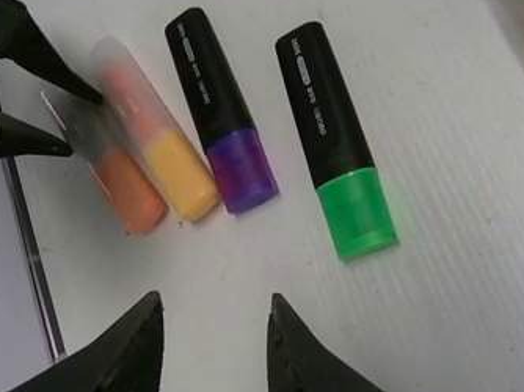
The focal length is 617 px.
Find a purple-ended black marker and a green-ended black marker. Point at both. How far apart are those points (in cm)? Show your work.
Purple-ended black marker: pixel (226, 113), depth ≈ 28.4 cm
Green-ended black marker: pixel (338, 154), depth ≈ 25.4 cm
Difference in the image plane ≈ 5.2 cm
Depth difference = 28.4 - 25.4 = 3.0 cm
Distance = sqrt(difference in the image plane^2 + depth difference^2) = sqrt(5.2^2 + 3.0^2) = 6.0 cm
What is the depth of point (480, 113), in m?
0.241
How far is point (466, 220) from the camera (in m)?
0.242
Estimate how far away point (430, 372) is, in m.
0.246
